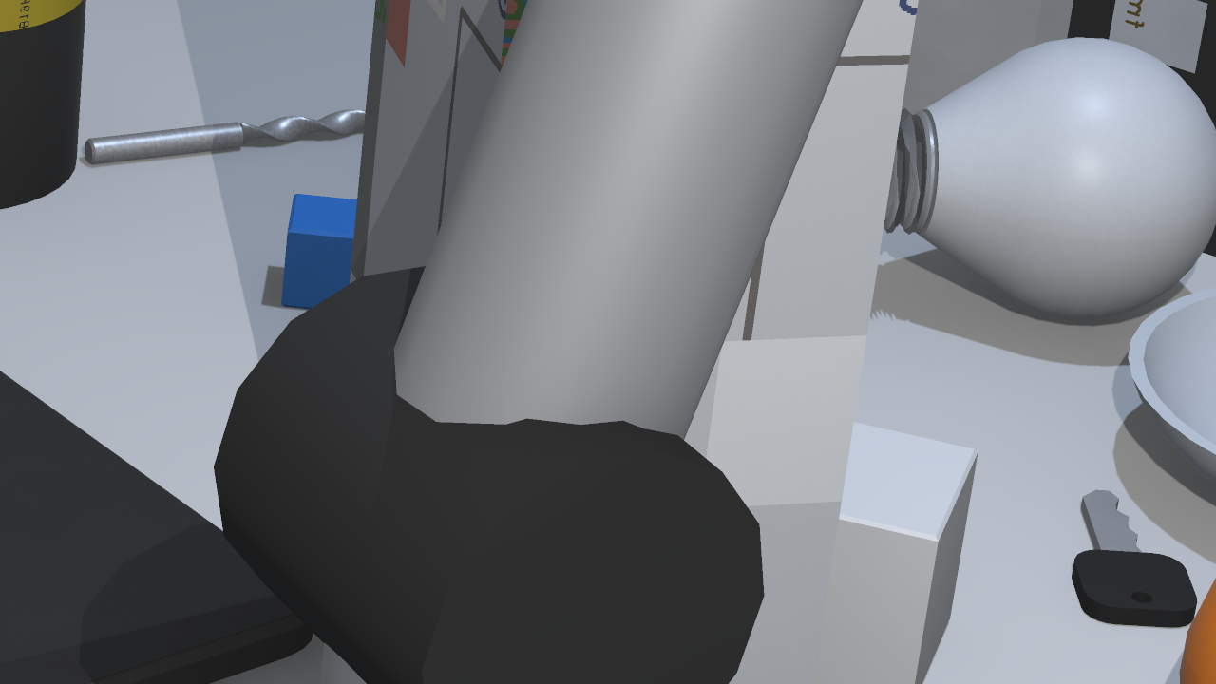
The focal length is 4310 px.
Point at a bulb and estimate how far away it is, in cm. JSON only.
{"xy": [1063, 178], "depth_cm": 86.3}
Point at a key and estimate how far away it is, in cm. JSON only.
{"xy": [1128, 573], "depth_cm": 79.6}
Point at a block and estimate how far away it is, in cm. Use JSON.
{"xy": [317, 249], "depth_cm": 85.7}
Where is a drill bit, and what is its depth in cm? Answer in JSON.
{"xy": [216, 137], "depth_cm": 92.2}
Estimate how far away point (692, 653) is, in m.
0.590
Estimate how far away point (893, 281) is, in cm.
90.5
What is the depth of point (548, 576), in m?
0.569
